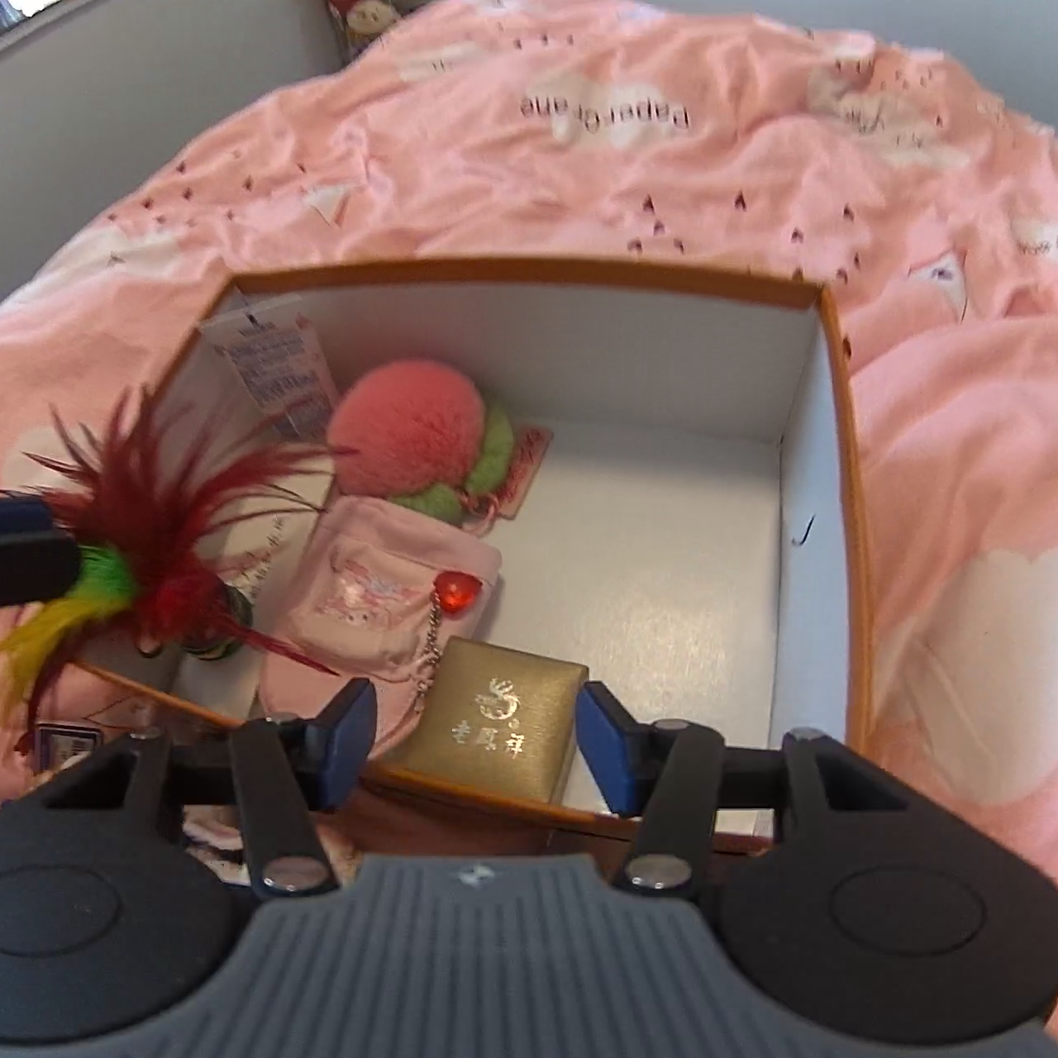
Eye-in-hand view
Prompt: What's the minimum gripper opening that fits around the fluffy pink ball, in mm? A rough figure will do. Say it as you would aloud.
Response: seventy-nine millimetres

Prompt: Length of the straight line joining the pink printed duvet at (977, 410) and the fluffy pink ball at (412, 417), in mm? A rough figure will do. Say it as you would aloud.
Response: three hundred three millimetres

